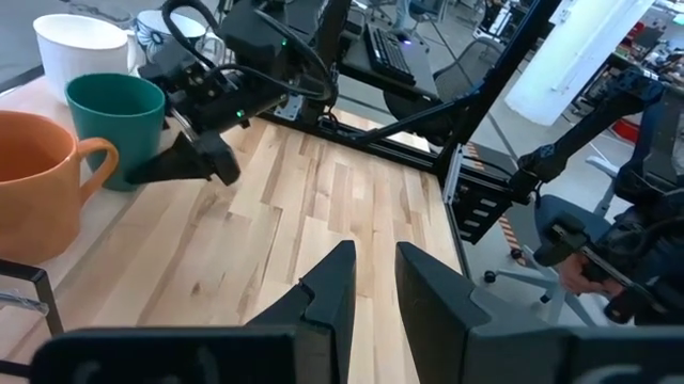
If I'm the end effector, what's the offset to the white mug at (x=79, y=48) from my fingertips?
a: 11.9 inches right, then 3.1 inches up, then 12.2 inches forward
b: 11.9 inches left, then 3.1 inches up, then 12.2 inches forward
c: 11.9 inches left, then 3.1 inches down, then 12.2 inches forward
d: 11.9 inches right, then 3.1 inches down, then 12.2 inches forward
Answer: b
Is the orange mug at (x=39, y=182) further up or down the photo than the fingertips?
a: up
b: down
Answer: a
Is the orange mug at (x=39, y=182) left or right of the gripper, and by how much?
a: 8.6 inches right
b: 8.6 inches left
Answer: b
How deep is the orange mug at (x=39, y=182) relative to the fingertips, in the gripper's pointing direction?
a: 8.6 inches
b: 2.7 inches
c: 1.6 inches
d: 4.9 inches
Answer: d
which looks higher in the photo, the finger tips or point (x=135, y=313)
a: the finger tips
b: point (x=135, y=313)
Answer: a
